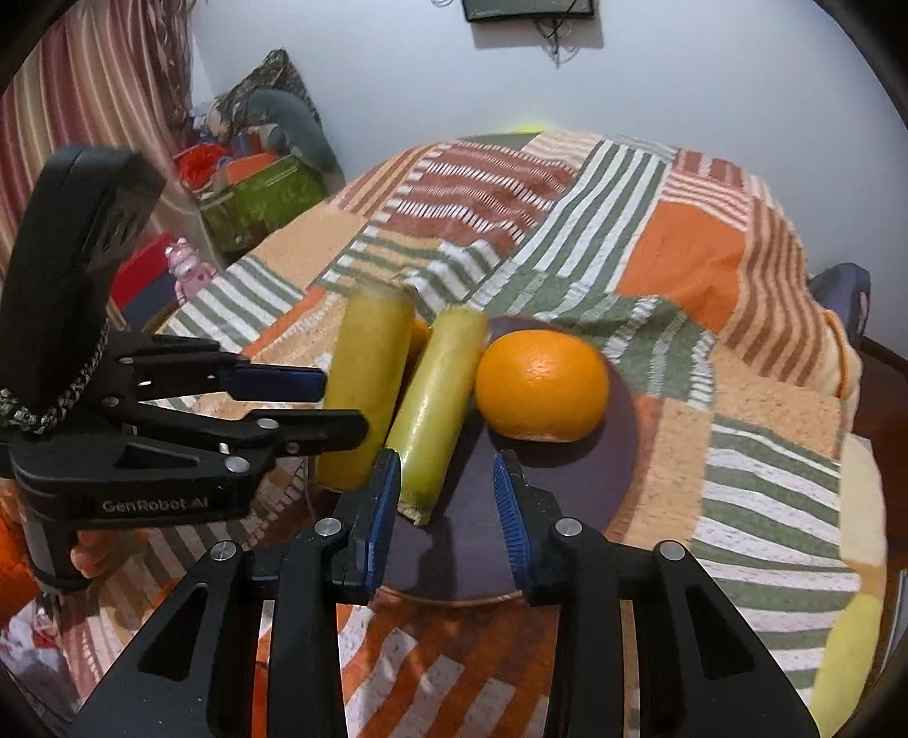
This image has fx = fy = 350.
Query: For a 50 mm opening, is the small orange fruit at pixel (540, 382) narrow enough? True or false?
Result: false
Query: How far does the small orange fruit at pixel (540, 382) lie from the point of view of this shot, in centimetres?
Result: 15.0 cm
